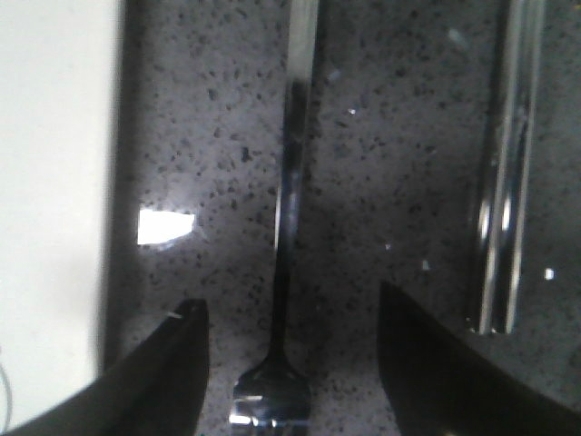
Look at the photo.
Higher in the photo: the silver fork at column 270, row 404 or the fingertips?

The fingertips.

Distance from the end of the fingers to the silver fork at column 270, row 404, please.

3.5 cm.

